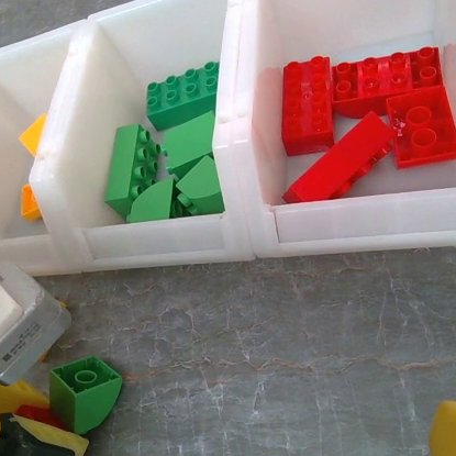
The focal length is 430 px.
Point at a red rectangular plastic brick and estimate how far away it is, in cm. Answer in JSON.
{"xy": [331, 178], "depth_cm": 23.4}
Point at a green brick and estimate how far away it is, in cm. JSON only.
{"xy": [135, 154], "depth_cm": 29.9}
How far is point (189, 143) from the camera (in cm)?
28.3
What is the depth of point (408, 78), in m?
0.257
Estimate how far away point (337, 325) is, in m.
0.237
